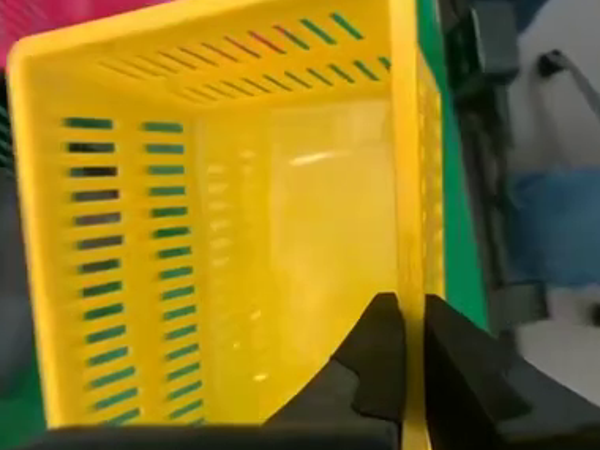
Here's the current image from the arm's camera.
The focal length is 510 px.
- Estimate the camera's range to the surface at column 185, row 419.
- ~18.8 cm
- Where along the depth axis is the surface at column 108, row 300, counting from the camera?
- ~16.5 cm
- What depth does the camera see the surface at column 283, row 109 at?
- ~17.8 cm
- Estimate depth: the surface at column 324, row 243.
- ~17.7 cm
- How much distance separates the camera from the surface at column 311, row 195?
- ~17.8 cm
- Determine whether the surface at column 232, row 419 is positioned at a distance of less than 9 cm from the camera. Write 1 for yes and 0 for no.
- 0
